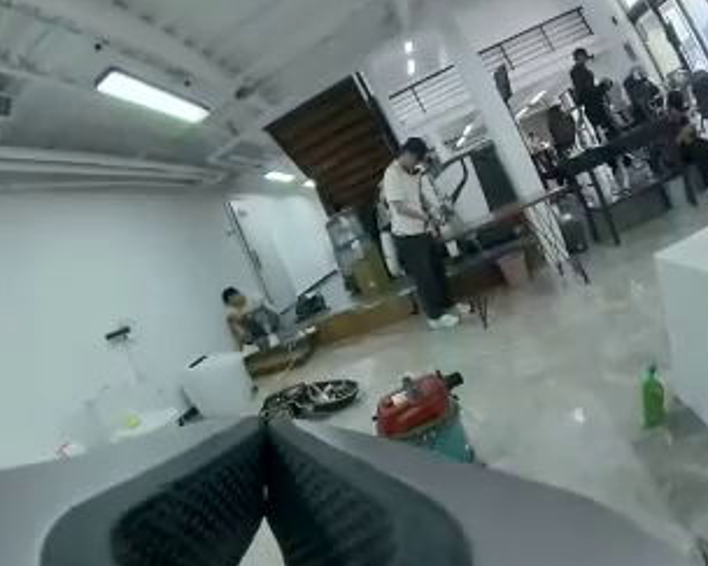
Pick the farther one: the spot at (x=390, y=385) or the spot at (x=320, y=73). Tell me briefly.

The spot at (x=320, y=73), I'd say.

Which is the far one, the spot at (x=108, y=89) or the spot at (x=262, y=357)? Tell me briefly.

The spot at (x=262, y=357) sits farther back.

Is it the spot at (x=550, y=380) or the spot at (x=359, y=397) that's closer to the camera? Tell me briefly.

It looks like the spot at (x=550, y=380) is nearer.

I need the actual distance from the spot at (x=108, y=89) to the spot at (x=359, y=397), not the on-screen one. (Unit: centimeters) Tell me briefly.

Close to 268 cm.

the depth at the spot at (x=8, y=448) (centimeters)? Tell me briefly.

About 150 cm from the camera.

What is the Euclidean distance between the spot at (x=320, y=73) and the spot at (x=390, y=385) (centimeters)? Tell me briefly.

About 321 cm.

